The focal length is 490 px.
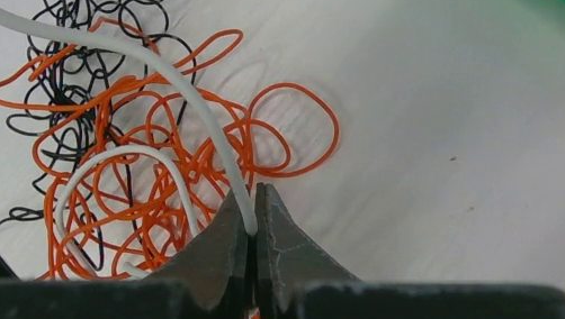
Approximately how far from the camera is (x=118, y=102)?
0.23m

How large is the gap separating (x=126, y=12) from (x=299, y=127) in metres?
0.10

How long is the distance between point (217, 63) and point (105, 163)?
0.07 metres

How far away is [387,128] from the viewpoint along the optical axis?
20.6 cm

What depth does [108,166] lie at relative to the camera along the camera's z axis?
0.723 feet

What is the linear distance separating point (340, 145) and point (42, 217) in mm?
146

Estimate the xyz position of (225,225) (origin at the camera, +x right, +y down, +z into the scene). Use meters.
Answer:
(-0.012, 0.014, 0.106)

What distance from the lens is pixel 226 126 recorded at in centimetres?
21.5

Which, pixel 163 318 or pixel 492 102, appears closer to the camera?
pixel 163 318

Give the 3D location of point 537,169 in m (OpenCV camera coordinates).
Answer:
(0.099, 0.003, 0.195)

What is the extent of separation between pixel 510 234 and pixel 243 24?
14.3cm

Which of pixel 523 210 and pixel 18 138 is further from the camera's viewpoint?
pixel 18 138

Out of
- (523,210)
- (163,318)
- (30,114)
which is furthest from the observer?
(30,114)

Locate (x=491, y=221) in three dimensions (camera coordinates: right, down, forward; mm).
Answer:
(81, 24, 195)

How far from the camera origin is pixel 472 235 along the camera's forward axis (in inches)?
7.72

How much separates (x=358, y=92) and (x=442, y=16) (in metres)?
0.05

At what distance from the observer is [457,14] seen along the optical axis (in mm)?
207

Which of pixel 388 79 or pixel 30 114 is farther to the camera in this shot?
pixel 30 114

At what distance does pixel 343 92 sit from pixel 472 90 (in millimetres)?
52

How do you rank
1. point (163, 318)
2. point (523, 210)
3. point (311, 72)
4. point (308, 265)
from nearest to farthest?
point (163, 318), point (308, 265), point (523, 210), point (311, 72)

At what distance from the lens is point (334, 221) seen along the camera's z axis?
0.21m

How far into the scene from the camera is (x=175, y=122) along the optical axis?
0.22 meters

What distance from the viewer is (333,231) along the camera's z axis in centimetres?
20.5
